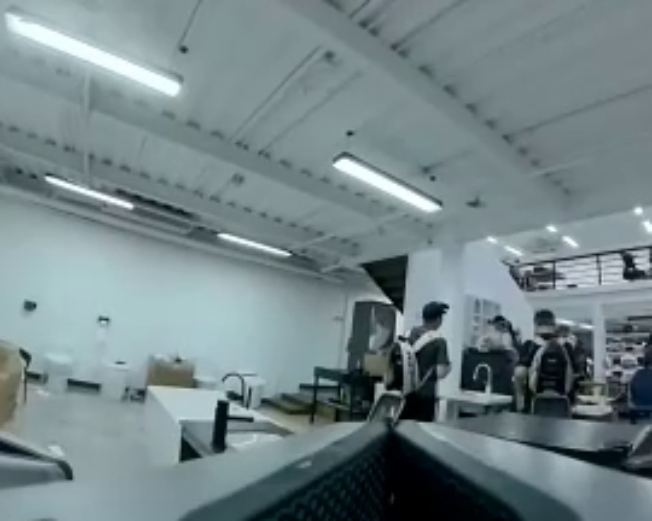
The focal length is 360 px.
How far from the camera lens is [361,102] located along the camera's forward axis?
2.597 meters

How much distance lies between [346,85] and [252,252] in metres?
3.860

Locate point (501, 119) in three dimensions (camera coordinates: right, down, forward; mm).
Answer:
(1278, -1063, 2401)

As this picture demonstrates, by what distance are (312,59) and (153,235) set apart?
426.9 centimetres

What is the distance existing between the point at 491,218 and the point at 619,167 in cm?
166.2

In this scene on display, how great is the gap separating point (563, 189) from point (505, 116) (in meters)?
1.352

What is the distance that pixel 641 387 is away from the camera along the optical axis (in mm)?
3004

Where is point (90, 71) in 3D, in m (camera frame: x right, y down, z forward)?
(-1.918, -1.447, 2.554)

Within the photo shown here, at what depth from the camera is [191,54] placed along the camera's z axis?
2375 millimetres

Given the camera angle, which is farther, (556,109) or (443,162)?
(443,162)

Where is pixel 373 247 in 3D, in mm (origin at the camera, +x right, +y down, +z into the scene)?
(674, -191, 5269)

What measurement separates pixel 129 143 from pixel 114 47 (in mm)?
1569

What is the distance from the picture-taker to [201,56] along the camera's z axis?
239.6cm

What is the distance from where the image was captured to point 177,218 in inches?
212.86

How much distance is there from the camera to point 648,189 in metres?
2.712

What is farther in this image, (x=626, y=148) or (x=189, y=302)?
(x=189, y=302)

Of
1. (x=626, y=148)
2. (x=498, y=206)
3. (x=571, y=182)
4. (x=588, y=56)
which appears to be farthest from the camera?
(x=498, y=206)

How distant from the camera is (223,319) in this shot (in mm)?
5679

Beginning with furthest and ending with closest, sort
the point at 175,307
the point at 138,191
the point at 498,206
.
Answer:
the point at 175,307 → the point at 138,191 → the point at 498,206

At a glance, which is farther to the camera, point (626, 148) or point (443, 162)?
point (443, 162)

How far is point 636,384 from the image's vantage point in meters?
3.057

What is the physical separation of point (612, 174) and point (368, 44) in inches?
101.21

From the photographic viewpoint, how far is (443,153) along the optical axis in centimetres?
301.8
